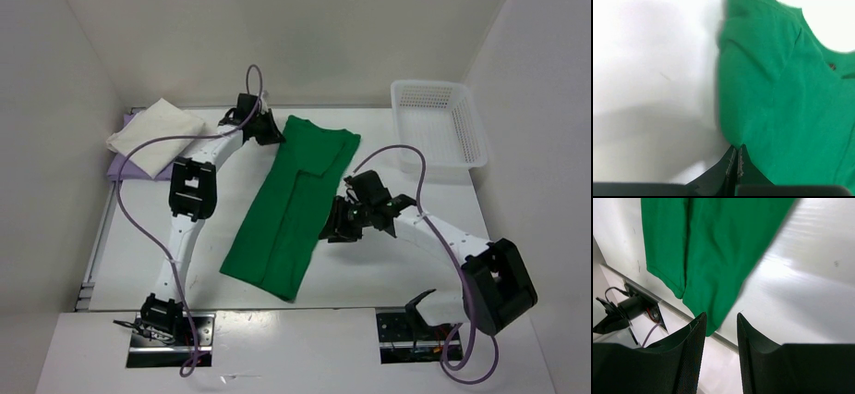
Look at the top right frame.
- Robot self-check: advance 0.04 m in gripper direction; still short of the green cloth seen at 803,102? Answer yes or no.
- Yes
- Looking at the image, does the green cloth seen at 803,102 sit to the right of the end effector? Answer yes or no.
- Yes
